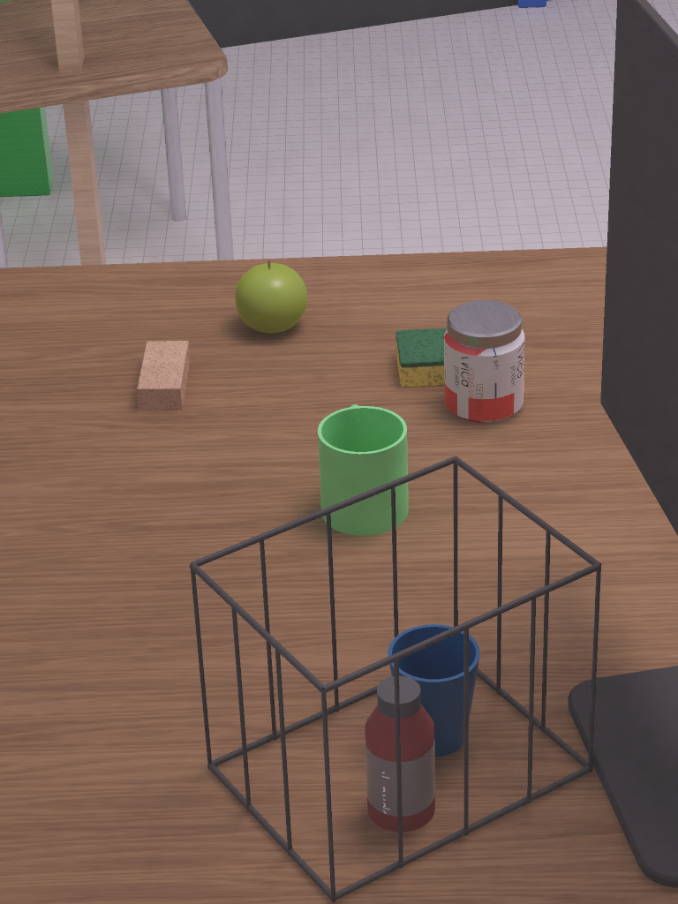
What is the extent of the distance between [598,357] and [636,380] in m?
0.45

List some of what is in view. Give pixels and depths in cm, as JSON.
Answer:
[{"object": "bottle", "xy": [411, 758], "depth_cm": 142.7}, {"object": "jar", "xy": [484, 361], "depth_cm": 186.8}]

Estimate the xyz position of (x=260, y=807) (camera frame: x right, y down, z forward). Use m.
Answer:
(-0.056, 0.255, 1.489)

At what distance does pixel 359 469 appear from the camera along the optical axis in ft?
5.68

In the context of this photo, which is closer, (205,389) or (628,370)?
(628,370)

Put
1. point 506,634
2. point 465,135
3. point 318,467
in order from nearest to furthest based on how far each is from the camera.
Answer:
point 506,634, point 318,467, point 465,135

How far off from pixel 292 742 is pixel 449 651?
0.446ft

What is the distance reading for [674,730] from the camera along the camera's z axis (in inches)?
60.18

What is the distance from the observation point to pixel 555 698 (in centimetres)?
157.9

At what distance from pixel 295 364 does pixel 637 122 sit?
0.62 meters

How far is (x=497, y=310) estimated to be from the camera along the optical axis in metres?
1.89

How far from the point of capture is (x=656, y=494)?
1.55 m

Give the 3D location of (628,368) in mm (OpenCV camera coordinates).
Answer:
(219, -63, 1573)

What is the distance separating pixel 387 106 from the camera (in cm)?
430.1

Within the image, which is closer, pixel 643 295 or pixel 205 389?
pixel 643 295

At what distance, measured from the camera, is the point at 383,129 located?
165.59 inches

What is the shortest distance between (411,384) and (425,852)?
626 millimetres

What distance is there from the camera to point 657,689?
5.144 ft
